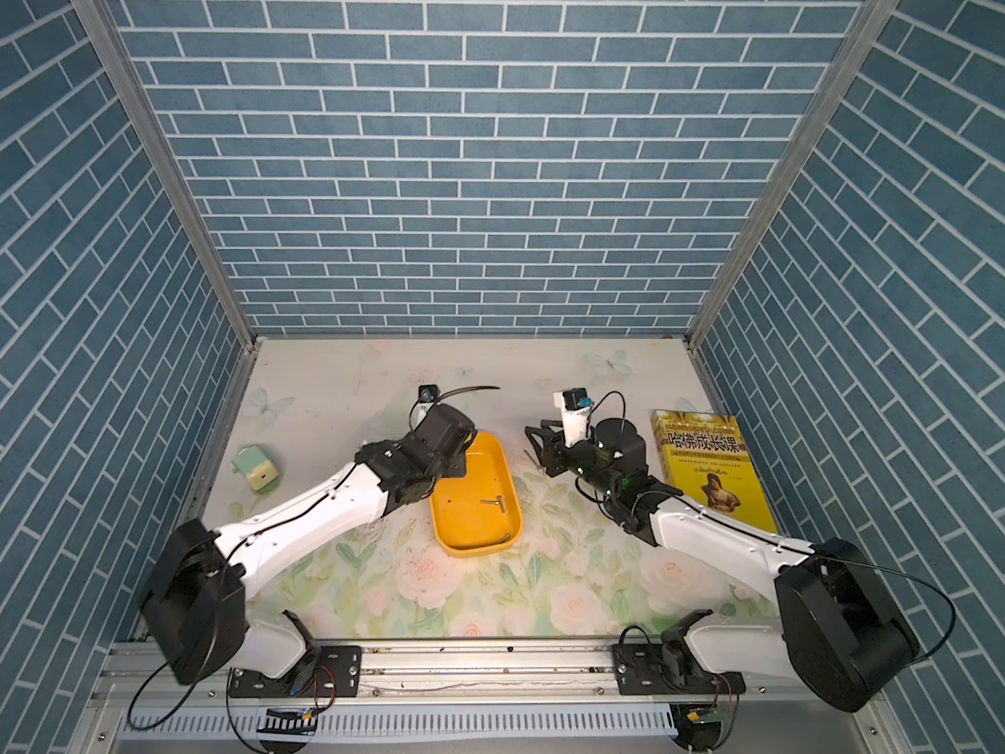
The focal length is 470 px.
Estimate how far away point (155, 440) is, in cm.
88.6
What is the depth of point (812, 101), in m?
0.830
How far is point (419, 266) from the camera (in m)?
1.104
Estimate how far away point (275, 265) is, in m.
1.105
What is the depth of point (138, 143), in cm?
84.9
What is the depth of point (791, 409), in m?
0.925
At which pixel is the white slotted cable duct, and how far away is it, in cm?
(400, 721), 71.5 cm
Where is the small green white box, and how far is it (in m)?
(252, 462), 0.919 m
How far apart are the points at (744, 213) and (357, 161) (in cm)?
82.3
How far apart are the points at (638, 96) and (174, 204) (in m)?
0.908
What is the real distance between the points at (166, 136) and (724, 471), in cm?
126.1
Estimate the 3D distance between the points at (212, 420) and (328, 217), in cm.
54.8
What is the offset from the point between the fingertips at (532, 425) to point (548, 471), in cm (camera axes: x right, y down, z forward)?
1.2, 6.7, -8.6
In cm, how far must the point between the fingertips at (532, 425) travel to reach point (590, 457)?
14.8
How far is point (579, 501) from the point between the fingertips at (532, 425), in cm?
21.4
